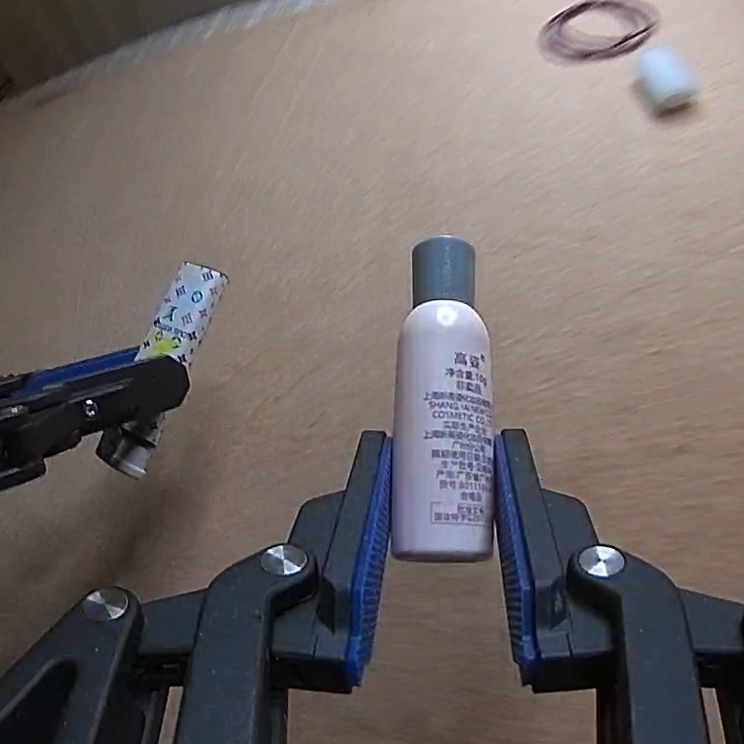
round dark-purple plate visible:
N
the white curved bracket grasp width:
no white curved bracket in view
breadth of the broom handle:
can't see any broom handle
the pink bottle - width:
1.9 cm
